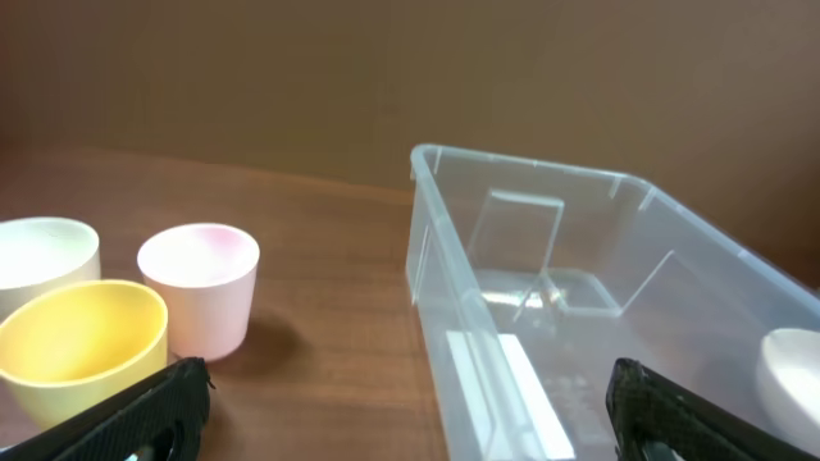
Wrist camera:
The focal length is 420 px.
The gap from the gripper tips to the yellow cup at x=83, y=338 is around 0.253 m.
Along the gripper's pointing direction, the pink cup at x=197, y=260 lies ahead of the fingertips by 0.207 m.
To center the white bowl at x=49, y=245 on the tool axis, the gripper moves 0.248 m left and 0.060 m down.
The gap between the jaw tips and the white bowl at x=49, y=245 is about 0.311 m.
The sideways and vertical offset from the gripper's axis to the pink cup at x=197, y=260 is 0.165 m left and 0.089 m down.
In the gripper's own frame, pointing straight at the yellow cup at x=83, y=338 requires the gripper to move down.
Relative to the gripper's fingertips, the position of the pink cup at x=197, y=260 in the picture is higher.
